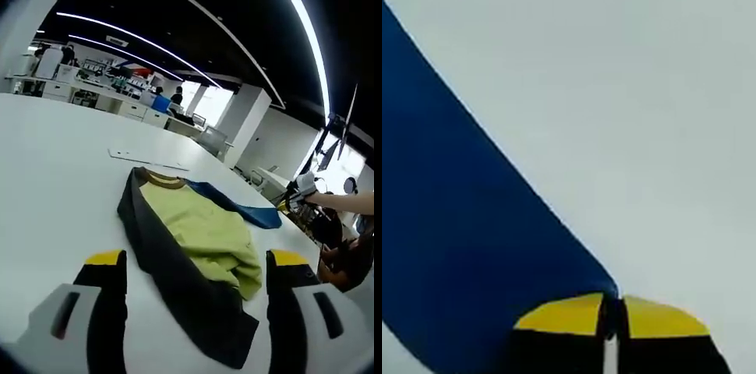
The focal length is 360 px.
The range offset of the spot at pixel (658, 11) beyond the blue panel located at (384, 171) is 6.6cm.
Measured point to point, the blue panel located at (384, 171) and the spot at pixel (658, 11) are 21.5cm apart.
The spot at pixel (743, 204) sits 19.3cm from the camera.
